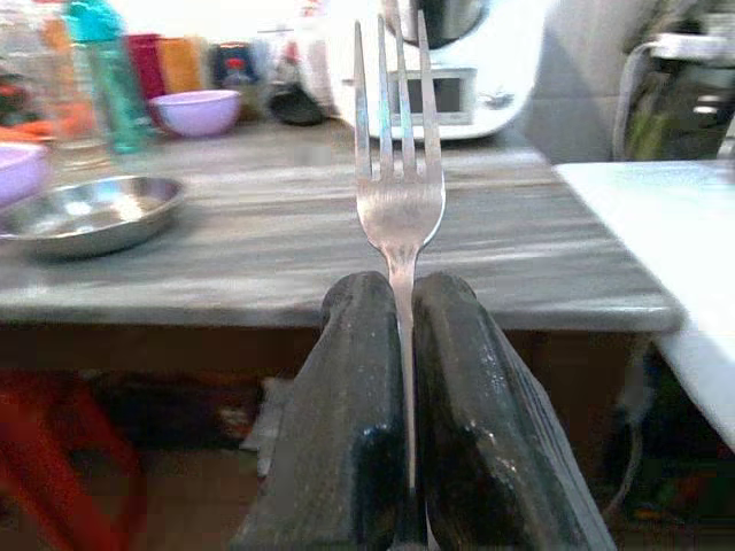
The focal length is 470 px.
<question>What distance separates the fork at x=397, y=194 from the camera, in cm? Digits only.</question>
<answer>12.5</answer>
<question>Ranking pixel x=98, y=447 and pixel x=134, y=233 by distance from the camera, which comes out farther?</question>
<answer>pixel x=98, y=447</answer>
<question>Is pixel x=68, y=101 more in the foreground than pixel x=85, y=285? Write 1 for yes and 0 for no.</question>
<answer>0</answer>
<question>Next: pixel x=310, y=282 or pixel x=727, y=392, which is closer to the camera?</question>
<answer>pixel x=727, y=392</answer>
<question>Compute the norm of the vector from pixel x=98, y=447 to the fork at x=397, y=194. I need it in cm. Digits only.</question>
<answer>92.2</answer>
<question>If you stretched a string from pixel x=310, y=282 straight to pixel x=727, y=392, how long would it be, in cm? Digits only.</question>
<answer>25.3</answer>
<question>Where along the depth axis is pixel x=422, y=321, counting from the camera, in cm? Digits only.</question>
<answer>8.1</answer>
